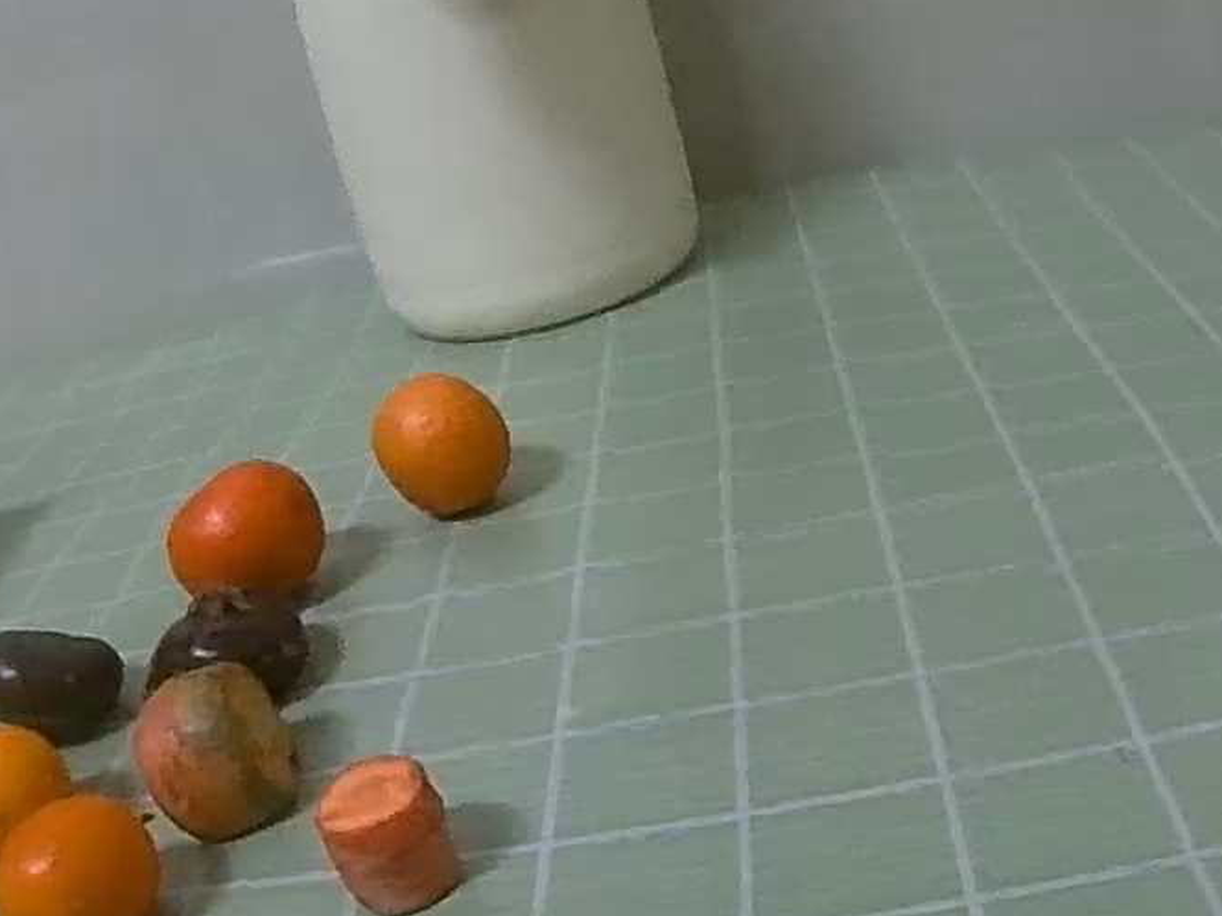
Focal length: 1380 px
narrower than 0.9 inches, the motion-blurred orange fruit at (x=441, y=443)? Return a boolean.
false
